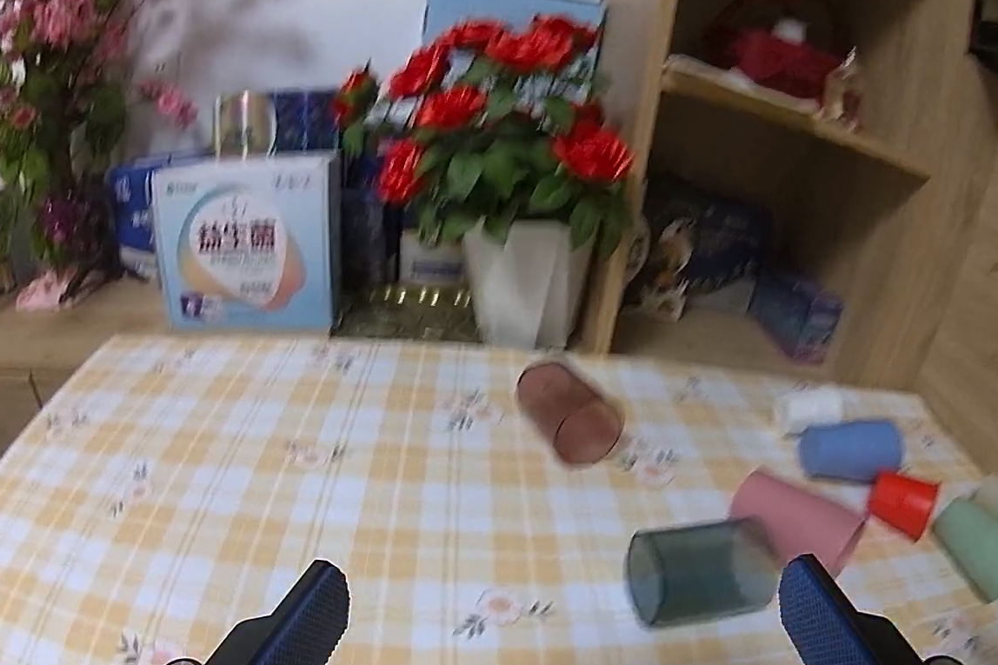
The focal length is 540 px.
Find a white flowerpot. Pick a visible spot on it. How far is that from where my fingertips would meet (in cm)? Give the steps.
Where the fingertips would meet: pixel (559, 546), depth ≈ 13.1 cm
White flowerpot: pixel (528, 282), depth ≈ 61.4 cm
Forward = object depth − fingertip depth = 61.4 − 13.1 = 48.3 cm
Right of the fingertips ≈ -3.8 cm
Down from the fingertips ≈ -18.0 cm
Distance = √(forward² + right² + down²) = √(48.3² + (-3.8)² + (-18.0)²) = 51.7 cm
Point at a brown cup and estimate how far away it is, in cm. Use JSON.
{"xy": [571, 415], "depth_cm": 45.7}
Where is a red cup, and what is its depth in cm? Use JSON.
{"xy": [904, 502], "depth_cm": 43.9}
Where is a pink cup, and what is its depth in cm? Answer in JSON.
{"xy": [803, 522], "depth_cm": 37.7}
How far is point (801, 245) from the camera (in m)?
0.890
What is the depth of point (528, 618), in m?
0.341
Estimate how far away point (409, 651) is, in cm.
30.3
